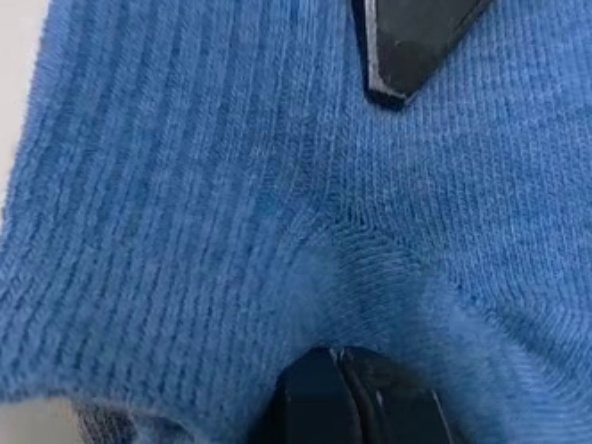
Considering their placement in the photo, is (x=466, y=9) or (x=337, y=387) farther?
(x=466, y=9)

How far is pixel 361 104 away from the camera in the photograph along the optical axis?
10.3 cm

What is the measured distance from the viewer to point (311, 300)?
89mm

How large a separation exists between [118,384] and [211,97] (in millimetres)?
42

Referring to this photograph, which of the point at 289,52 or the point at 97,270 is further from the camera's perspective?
the point at 289,52

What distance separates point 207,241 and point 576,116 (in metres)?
0.059

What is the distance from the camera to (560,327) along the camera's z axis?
95 mm

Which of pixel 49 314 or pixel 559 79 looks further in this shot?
pixel 559 79

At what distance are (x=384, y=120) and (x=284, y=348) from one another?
0.128ft

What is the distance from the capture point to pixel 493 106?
0.349 feet

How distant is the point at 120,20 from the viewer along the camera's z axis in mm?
86

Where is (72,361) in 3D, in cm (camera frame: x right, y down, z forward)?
(-2.1, 1.3, 6.5)

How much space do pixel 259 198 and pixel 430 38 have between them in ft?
0.120

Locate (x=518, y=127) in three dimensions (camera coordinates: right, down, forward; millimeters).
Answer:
(32, -14, 106)

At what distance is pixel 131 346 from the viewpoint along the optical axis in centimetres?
6.9

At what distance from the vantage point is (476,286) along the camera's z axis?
0.099 m

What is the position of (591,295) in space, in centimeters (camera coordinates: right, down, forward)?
(4.0, 1.0, 9.6)

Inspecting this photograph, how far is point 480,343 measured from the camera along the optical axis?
9.4 cm

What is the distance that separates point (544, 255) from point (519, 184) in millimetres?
11

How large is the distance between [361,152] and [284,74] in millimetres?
15

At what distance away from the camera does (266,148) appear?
0.312 feet
